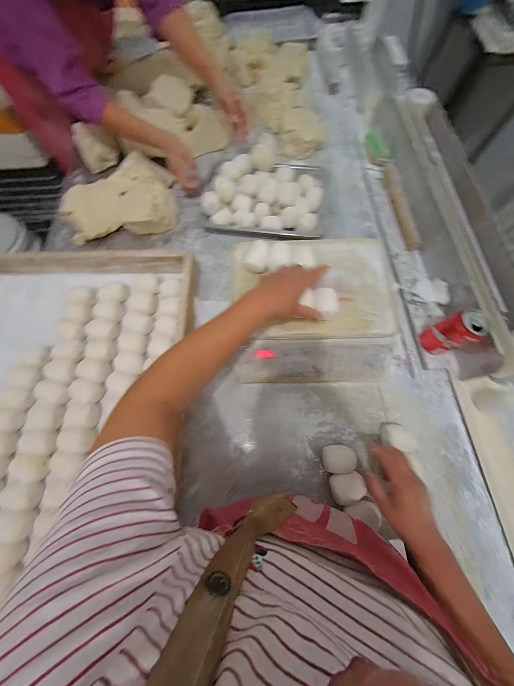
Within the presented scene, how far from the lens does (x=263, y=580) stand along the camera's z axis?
8.52 inches

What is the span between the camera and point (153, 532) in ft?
0.63

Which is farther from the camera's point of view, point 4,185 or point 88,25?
point 4,185

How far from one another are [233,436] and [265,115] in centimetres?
100.9

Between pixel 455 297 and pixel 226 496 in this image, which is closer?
pixel 226 496

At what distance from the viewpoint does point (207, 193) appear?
628 mm

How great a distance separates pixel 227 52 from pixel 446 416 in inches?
53.13

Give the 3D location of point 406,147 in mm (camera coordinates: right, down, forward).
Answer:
(408, -536, 652)

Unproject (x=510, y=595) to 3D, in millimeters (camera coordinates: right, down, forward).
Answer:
(436, 434, 409)

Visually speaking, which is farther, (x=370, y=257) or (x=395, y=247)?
(x=395, y=247)

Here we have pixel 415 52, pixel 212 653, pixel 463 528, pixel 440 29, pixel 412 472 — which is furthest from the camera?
pixel 415 52

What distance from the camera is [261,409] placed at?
523 millimetres

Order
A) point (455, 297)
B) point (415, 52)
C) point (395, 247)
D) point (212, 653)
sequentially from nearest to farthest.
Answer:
point (212, 653) < point (455, 297) < point (395, 247) < point (415, 52)

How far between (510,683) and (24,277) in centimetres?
105.1

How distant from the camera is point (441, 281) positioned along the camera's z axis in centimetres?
55.2

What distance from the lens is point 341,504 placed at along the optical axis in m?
0.44

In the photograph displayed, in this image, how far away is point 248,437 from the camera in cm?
50.5

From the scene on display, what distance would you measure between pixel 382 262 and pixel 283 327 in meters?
0.28

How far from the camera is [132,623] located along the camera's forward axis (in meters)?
0.14

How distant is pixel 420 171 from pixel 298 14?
104.4cm

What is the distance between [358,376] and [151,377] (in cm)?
42.1

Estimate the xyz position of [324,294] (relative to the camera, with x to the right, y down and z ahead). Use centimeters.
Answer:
(13.1, -9.4, 46.2)

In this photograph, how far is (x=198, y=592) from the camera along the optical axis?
179mm
